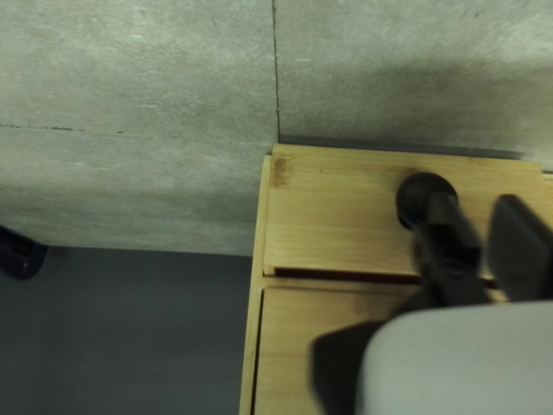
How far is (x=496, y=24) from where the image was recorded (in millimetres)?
148

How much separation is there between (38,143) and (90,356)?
0.359 meters

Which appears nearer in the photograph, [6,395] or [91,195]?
[91,195]

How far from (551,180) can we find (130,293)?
49.4cm

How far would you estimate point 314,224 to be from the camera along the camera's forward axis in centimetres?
22.0

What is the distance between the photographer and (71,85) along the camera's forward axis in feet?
0.692

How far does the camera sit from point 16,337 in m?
0.549

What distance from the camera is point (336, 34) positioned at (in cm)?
16.1

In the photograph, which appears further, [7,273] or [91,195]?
[7,273]

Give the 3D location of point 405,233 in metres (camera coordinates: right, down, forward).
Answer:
(0.070, 0.014, 0.218)

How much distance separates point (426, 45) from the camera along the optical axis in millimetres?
161

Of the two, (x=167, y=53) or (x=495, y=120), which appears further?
(x=495, y=120)

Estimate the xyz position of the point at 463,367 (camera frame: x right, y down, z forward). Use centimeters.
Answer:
(3.2, 2.7, 6.7)

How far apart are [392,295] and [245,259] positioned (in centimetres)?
35.9

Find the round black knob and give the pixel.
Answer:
[425,198]

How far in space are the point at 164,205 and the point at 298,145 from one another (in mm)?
181

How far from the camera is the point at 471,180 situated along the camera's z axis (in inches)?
8.89

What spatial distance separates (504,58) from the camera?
0.164 meters
